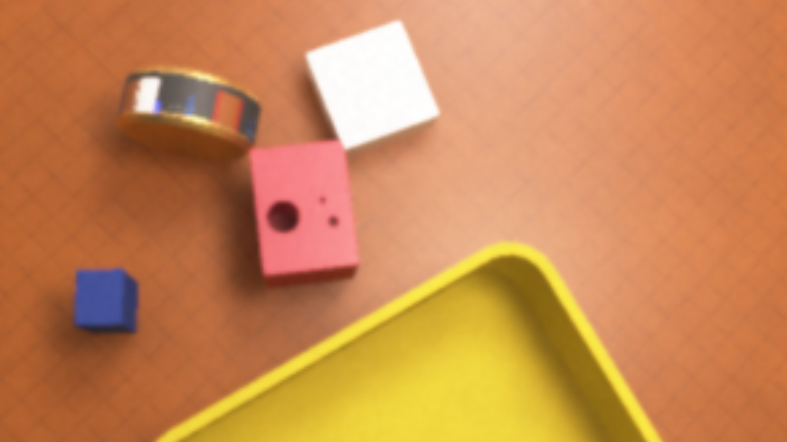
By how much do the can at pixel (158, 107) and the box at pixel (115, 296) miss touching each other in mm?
85
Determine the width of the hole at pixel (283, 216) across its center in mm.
20
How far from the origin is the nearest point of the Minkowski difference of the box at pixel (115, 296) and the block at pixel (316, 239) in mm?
80
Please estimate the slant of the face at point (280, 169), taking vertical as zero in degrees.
90
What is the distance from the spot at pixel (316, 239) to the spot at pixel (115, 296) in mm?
120
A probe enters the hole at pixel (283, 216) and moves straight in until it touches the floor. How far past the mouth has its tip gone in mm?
36
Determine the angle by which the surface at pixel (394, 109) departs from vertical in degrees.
89
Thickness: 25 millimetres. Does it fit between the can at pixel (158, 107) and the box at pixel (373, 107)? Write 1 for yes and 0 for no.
1
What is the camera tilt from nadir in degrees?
12
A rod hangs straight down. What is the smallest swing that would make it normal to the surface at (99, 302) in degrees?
0
